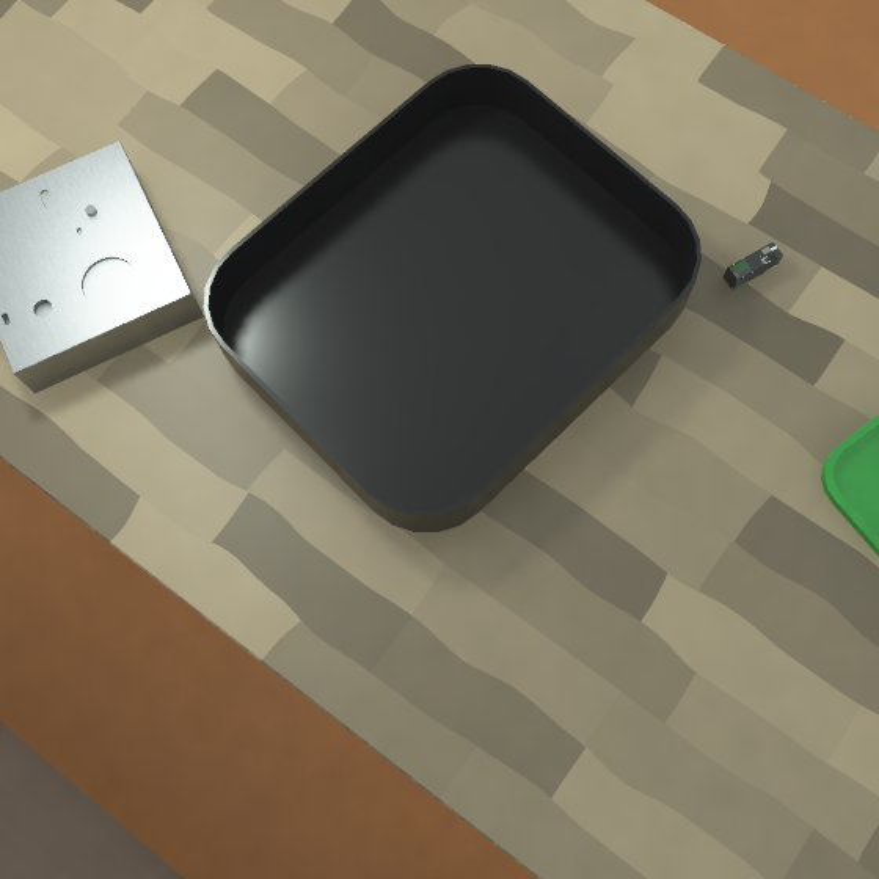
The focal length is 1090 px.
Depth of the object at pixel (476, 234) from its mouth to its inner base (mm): 62 mm
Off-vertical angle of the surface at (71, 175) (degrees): 90°
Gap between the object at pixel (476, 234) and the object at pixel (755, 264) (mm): 35 mm
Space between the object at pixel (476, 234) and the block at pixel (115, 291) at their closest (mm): 17 mm
